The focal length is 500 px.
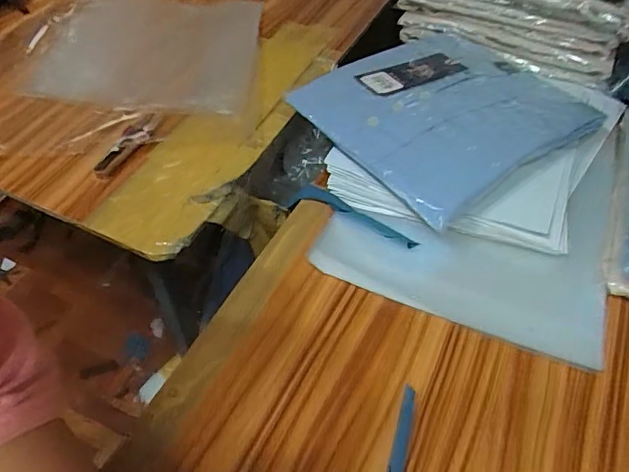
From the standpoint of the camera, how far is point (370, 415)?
33.6cm

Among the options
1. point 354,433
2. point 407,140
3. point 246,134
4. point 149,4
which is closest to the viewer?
point 354,433

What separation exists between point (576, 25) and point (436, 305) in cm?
38.5

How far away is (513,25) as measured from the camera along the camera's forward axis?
23.26 inches

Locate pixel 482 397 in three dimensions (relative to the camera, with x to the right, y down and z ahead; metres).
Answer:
(0.116, 0.112, 0.346)

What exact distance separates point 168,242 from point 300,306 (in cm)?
12.8

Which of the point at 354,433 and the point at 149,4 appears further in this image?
the point at 149,4

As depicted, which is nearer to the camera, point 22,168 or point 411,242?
point 411,242

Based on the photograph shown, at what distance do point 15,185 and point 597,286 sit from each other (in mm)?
510

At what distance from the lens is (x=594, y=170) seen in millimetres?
498

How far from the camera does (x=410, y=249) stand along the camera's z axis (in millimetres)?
422

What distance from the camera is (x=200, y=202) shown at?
454mm

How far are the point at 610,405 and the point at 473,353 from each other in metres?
0.096

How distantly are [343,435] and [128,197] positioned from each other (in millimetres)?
288

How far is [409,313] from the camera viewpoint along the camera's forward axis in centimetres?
38.8

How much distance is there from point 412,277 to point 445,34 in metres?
0.354

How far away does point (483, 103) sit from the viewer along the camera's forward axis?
485 millimetres

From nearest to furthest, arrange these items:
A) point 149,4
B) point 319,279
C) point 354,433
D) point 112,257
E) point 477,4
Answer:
1. point 354,433
2. point 319,279
3. point 477,4
4. point 149,4
5. point 112,257

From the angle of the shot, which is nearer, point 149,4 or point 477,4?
point 477,4

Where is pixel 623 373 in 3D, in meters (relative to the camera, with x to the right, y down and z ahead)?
(0.224, 0.100, 0.363)

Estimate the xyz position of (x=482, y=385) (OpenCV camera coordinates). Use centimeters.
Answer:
(11.8, 10.5, 35.1)

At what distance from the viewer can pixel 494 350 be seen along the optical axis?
14.47 inches

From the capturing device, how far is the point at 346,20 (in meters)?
0.700
